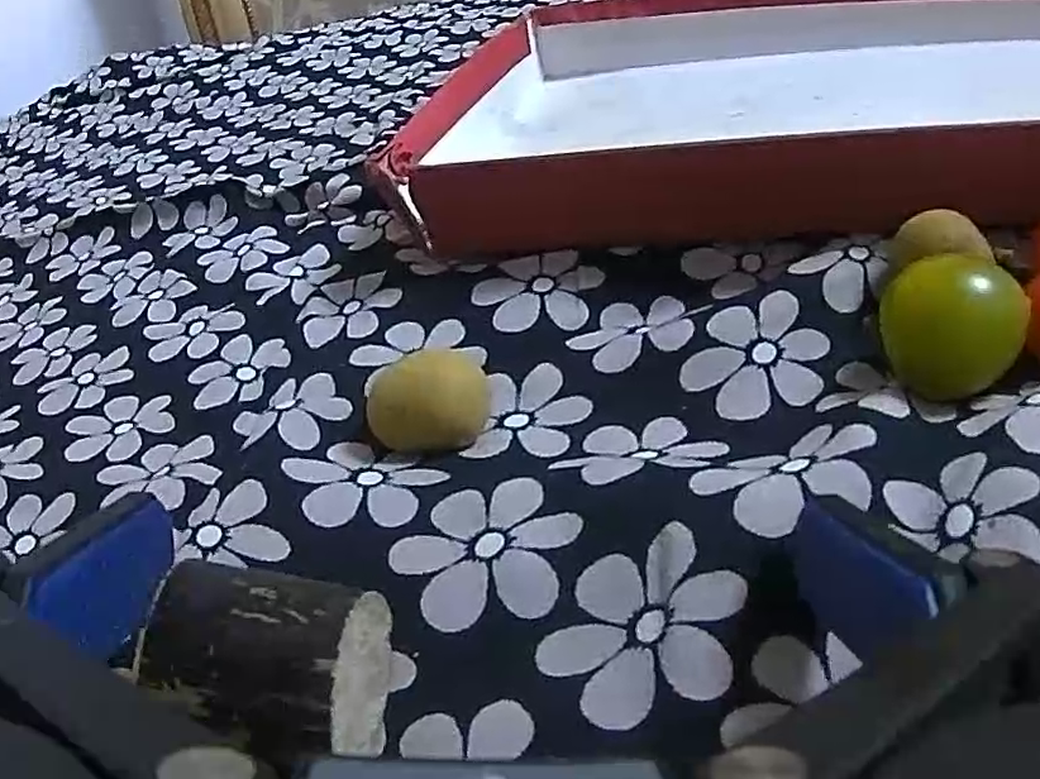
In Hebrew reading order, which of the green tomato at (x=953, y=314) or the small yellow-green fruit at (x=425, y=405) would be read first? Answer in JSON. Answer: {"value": "the green tomato"}
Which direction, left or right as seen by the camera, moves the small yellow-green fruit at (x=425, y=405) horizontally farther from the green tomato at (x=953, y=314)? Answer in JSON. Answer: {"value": "left"}
